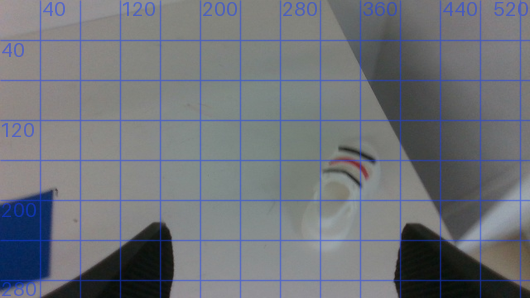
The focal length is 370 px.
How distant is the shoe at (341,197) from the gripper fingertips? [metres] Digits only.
0.246
